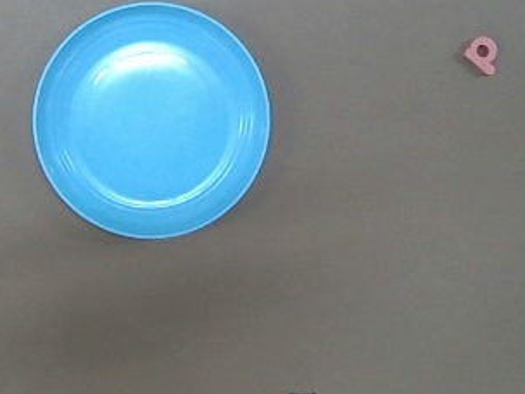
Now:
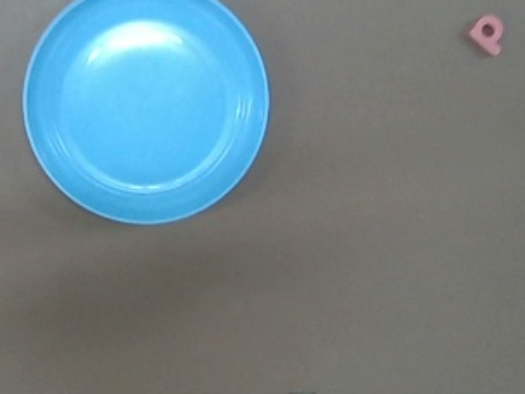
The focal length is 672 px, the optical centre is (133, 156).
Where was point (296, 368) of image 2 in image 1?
[299, 382]
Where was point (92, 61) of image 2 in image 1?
[99, 81]
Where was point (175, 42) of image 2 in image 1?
[179, 63]
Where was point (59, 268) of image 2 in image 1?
[67, 283]
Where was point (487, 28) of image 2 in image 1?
[482, 49]
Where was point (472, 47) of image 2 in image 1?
[468, 67]
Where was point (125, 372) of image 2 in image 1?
[131, 385]
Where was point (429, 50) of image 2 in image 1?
[425, 70]
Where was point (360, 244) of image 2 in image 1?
[360, 259]
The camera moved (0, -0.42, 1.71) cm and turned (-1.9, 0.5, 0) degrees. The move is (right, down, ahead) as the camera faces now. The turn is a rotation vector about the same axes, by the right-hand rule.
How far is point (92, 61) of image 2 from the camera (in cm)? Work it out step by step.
In image 1: (99, 81)
Lens distortion: small
Without the rotation = (99, 81) rotated by (1.9, -0.5, 0) degrees = (93, 58)
Shift in y = 58 − 61 = -3 px, too small to triangulate
Estimated depth ≈ 54.6 cm
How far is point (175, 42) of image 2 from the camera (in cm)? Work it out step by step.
In image 1: (179, 63)
Lens distortion: small
Without the rotation = (179, 63) rotated by (1.9, -0.5, 0) degrees = (173, 40)
Shift in x = 173 − 175 = -2 px, too small to triangulate
Estimated depth ≈ 54.8 cm
